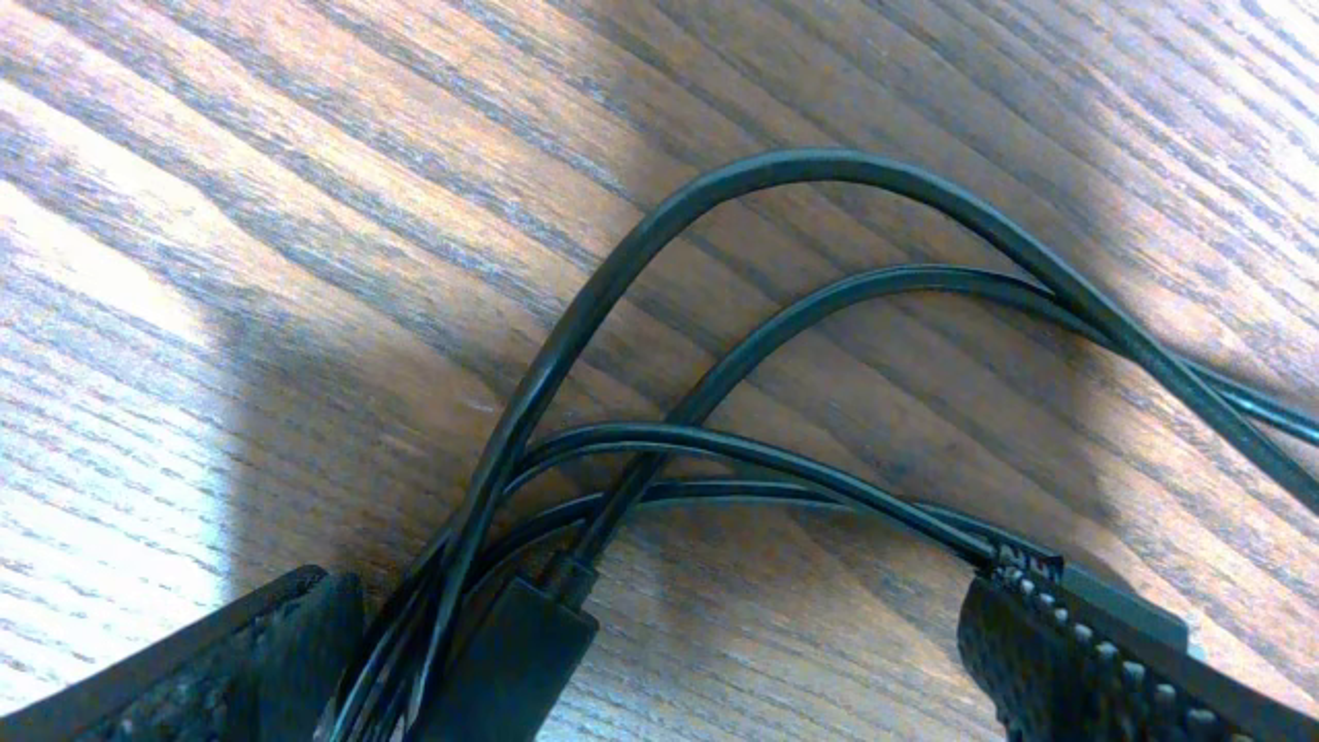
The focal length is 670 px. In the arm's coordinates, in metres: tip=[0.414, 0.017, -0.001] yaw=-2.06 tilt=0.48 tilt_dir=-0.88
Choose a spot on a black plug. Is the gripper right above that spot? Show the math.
Black plug: pixel (524, 639)
Spot straight below the gripper: (646, 583)
Gap right in the image ≈ -0.020 m
Gap up in the image ≈ -0.004 m
Image right, in the arm's axes = (cos(yaw), sin(yaw)) = (cos(-2.06), sin(-2.06)) = (-0.470, -0.883)
Image up, in the arm's axes = (-sin(yaw), cos(yaw)) = (0.883, -0.470)
Move = gap right × image right + gap up × image up = -0.020 × (-0.470, -0.883) + (-0.004) × (0.883, -0.470) = (0.006, 0.020) m
Target = tip + move = (0.414, 0.017) + (0.006, 0.020) = (0.420, 0.037) m
Distance to move = √(0.006² + 0.020²) = 0.021 m
Lined up (within 0.02 m)? 0.021 ≥ 0.02, so no
